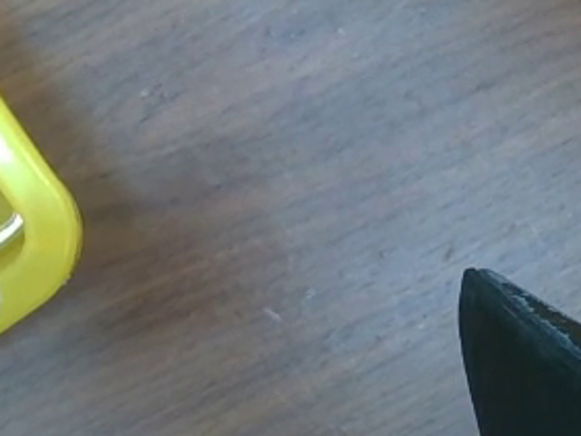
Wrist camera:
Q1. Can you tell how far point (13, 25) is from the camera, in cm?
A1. 23.5 cm

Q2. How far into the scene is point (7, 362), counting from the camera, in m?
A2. 0.242 m

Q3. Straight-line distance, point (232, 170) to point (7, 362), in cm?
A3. 8.9 cm

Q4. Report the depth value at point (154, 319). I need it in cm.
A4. 24.8 cm

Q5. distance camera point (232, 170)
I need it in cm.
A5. 24.9 cm

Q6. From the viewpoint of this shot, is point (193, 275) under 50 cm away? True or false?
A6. true

